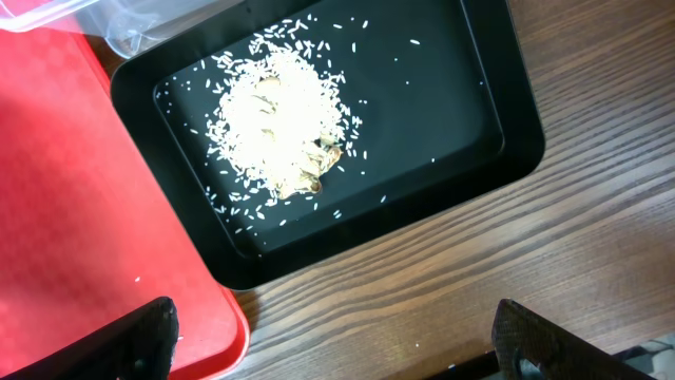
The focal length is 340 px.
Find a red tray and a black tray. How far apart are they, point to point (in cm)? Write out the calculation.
Red tray: pixel (99, 254), depth ≈ 30.2 cm
Black tray: pixel (450, 136), depth ≈ 27.7 cm
Gap across the image ≈ 32.0 cm
Depth gap = 30.2 − 27.7 = 2.5 cm
Distance = √(gap across the image² + depth gap²) = √(32.0² + 2.5²) = 32.1 cm
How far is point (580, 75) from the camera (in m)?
0.268
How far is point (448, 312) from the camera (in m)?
0.319
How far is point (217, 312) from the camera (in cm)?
31.6
